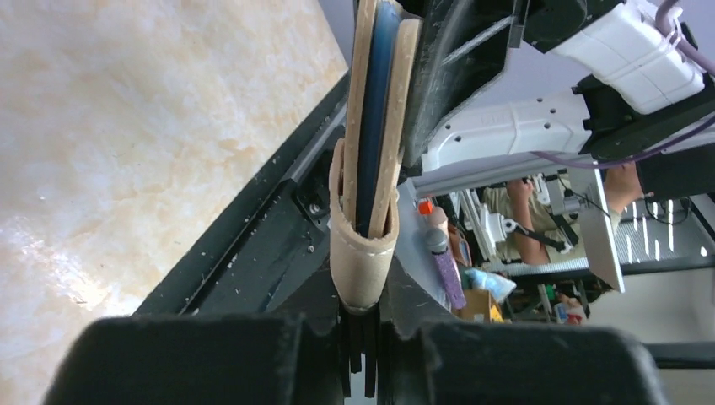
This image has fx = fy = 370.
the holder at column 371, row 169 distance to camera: 77mm
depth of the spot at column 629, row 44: 289mm
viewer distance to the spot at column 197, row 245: 327mm
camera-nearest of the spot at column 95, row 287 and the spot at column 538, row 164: The spot at column 95, row 287
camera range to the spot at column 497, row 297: 3641mm
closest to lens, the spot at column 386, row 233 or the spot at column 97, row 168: The spot at column 386, row 233
